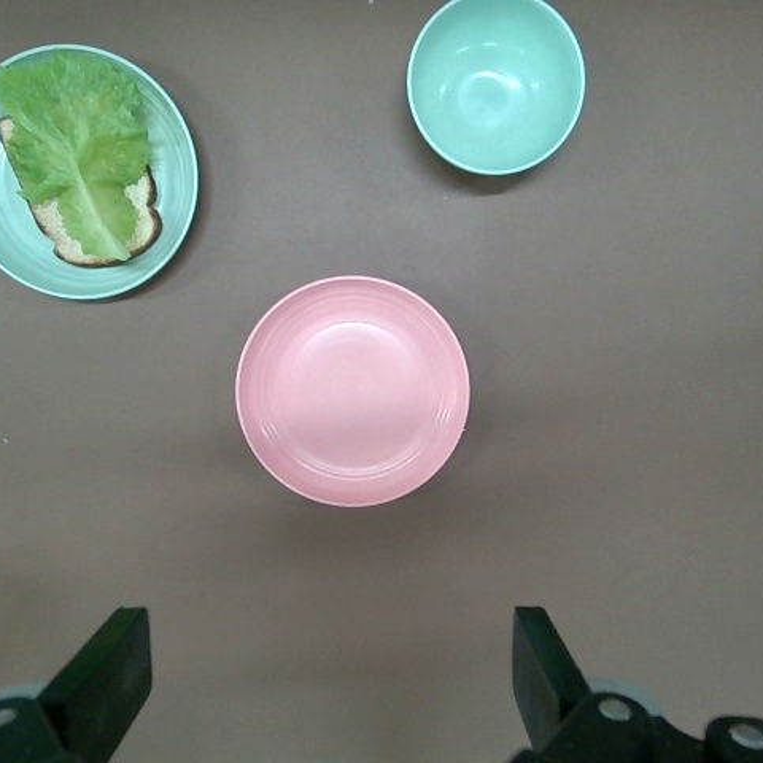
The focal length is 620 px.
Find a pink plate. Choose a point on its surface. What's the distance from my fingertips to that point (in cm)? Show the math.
Where the fingertips would meet: at (333, 621), depth: about 16.4 cm
Pink plate: at (352, 374), depth: about 54.2 cm
Forward = object depth - fingertip depth = 54.2 - 16.4 = 37.8 cm
Right of the fingertips: about -0.7 cm
Down from the fingertips: about -7.5 cm
Straight-line distance = sqrt(forward^2 + right^2 + down^2) = sqrt(37.8^2 + (-0.7)^2 + (-7.5)^2) = 38.5 cm
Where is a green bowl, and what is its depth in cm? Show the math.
Position in the image: (496, 78)
Opposite edges: (407, 87), (584, 87)
Span in pixels = 584 - 407 = 177 px
Physical span: about 13.3 cm
Depth = focal length * physical span / span in pixels = 620 * 13.3 / 177 = 46.6 cm
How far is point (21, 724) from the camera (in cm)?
10.2
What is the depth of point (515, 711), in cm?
58.5
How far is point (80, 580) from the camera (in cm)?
56.9
